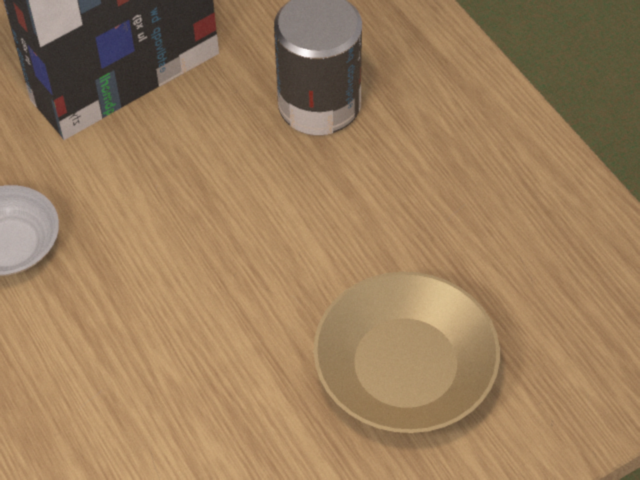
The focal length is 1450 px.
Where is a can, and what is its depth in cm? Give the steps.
Position in the image: (318, 64)
Endpoints: (276, 67), (360, 67)
Span in the image = 360 - 276 = 84 px
Actual span ≈ 7.1 cm
Depth = focal length * actual span / span in the image = 1450 * 7.1 / 84 = 122.6 cm
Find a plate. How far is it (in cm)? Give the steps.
Position in the image: (406, 352)
Endpoints: (314, 352), (499, 352)
Span in the image = 499 - 314 = 185 px
Actual span ≈ 14.4 cm
Depth = focal length * actual span / span in the image = 1450 * 14.4 / 185 = 112.9 cm
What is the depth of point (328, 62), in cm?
119.7
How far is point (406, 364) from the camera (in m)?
1.143
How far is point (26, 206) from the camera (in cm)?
122.5
